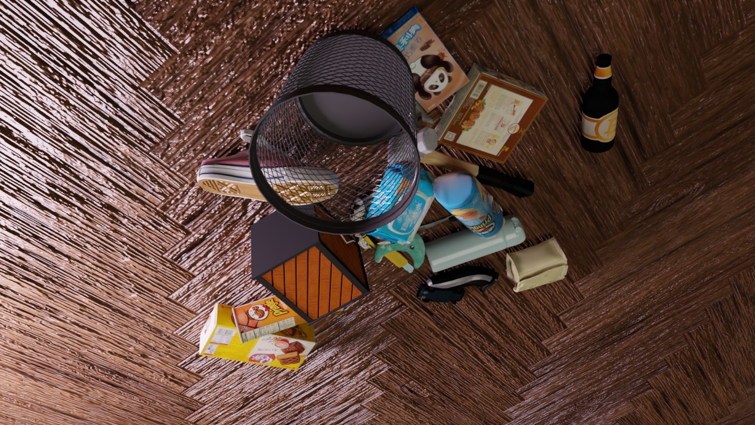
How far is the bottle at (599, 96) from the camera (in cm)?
95.7
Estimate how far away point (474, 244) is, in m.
1.095
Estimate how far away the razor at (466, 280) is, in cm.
120.6
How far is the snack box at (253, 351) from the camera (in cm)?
120.2
